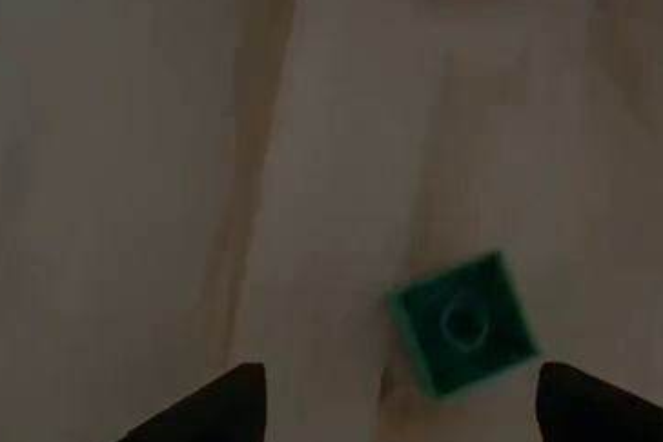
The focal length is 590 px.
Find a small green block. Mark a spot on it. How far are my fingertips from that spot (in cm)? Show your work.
Where the fingertips would meet: pixel (410, 395), depth ≈ 11.0 cm
Small green block: pixel (454, 308), depth ≈ 16.0 cm
Ahead = object depth - fingertip depth = 16.0 - 11.0 = 5.0 cm
Right of the fingertips ≈ 1.7 cm
Down from the fingertips ≈ -1.5 cm
Total distance = √(ahead² + right² + down²) = √(5.0² + 1.7² + (-1.5)²) = 5.5 cm
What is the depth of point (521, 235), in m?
0.19
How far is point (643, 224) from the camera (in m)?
0.20
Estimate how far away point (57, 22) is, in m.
0.17
